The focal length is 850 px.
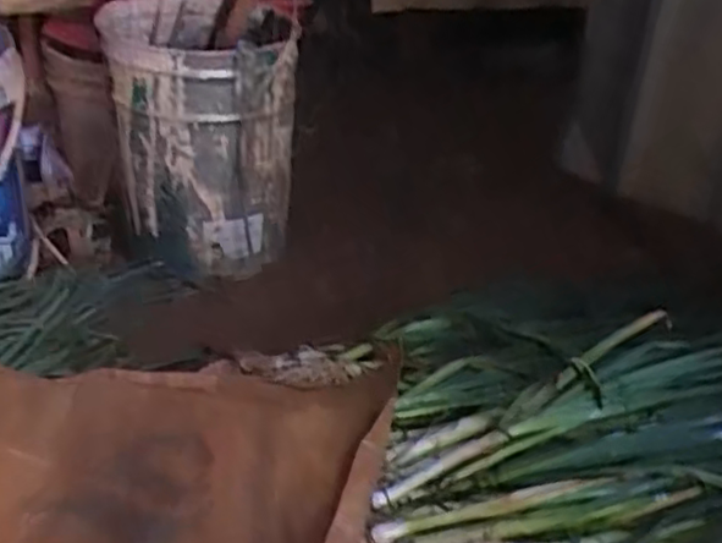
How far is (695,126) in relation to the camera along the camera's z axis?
154.7cm

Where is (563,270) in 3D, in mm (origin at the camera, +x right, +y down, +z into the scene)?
(403, -1, 1668)

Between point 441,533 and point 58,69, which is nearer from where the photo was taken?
point 441,533

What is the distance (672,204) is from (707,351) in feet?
2.379

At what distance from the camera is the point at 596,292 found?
164.1cm

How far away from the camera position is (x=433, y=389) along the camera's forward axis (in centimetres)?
95.2

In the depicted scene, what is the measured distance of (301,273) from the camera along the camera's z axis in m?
1.402

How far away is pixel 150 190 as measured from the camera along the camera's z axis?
4.100 feet

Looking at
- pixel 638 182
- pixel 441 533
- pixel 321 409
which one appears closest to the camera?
pixel 441 533

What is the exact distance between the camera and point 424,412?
0.911m

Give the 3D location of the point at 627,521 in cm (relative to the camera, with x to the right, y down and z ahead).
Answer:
(24.6, 23.1, 76.1)

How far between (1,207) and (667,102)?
46.58 inches

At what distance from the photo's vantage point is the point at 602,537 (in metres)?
0.757

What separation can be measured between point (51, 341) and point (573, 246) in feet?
3.301

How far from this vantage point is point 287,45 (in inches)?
49.30

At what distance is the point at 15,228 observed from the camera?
47.57 inches

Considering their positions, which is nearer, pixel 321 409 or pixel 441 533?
pixel 441 533

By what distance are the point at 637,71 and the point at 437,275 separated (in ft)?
1.890

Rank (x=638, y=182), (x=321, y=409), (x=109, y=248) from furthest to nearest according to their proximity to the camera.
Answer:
(x=638, y=182)
(x=109, y=248)
(x=321, y=409)

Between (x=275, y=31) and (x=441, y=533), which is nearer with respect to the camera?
(x=441, y=533)

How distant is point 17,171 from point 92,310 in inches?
8.33

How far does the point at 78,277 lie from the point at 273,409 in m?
0.534

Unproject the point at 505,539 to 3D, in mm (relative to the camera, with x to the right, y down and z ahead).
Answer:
(129, 241, 744)
